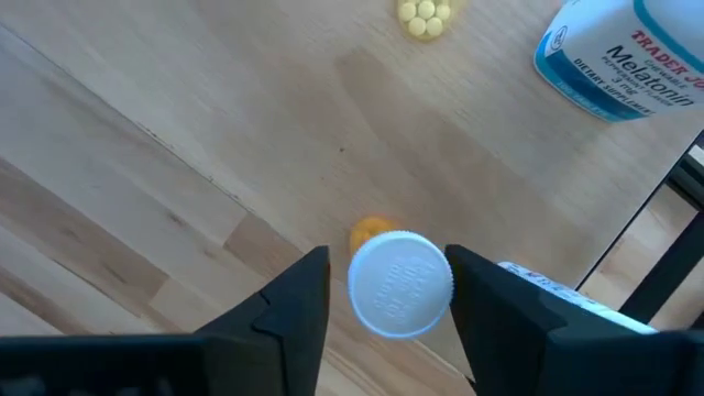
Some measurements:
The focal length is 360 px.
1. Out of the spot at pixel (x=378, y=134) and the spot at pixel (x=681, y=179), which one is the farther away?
I think the spot at pixel (x=681, y=179).
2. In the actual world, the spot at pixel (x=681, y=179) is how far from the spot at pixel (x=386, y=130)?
Around 320 millimeters.
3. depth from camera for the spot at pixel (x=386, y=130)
It's 144 millimeters away.
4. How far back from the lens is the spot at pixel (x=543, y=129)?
Approximately 148 millimeters.
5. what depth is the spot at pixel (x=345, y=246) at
I'd estimate 148 millimeters.
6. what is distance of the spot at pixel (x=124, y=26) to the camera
The camera is 136 millimeters from the spot at pixel (x=124, y=26).
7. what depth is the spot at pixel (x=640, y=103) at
Roughly 125 millimeters from the viewpoint.
